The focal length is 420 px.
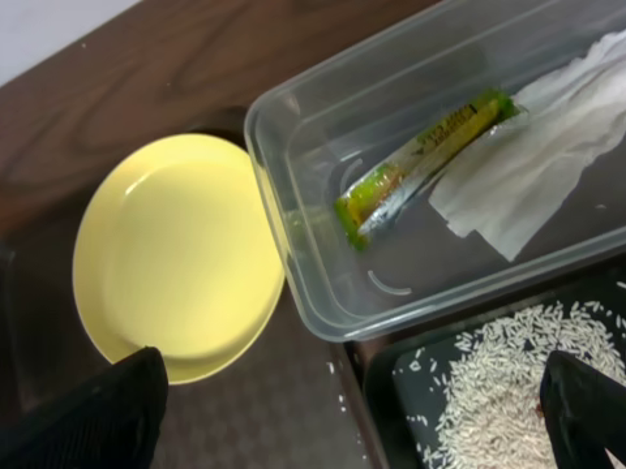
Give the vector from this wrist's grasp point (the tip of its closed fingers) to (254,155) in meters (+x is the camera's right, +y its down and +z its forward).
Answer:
(-0.037, -0.075, 0.125)

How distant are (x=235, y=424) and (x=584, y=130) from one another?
300mm

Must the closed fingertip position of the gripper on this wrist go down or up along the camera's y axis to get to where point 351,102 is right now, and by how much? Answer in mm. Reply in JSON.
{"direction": "up", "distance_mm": 110}

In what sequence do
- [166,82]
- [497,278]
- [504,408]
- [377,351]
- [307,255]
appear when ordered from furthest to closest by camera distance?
[166,82] > [377,351] > [504,408] > [307,255] > [497,278]

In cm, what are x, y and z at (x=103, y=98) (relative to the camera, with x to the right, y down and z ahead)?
(-19.1, -12.5, 40.3)

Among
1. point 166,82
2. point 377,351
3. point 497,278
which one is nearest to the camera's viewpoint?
point 497,278

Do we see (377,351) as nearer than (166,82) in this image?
Yes

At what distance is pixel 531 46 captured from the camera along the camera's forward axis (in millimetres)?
244

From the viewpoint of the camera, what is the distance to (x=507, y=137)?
252 mm

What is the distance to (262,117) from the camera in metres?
0.219

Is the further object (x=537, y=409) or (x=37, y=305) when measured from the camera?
(x=37, y=305)

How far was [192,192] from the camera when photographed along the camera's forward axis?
0.346 metres

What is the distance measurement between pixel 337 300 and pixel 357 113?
0.111 metres

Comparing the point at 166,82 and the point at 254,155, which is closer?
the point at 254,155

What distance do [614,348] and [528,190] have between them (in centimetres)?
10.4

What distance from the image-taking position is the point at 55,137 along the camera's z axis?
416mm

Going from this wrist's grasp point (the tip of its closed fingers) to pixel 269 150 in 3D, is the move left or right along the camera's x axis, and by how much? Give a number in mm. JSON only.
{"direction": "left", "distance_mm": 30}

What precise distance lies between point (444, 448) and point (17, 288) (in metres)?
0.380

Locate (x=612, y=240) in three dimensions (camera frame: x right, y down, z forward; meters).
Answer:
(0.122, 0.002, 0.162)

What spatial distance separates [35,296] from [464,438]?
14.46 inches

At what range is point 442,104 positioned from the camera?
0.872 feet

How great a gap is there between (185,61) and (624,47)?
330 mm

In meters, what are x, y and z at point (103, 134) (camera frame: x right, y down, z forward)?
(-0.187, -0.090, 0.395)

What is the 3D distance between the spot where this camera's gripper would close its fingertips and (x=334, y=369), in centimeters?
20.0

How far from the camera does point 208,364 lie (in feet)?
1.026

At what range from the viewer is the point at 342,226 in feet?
0.933

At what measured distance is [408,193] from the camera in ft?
0.864
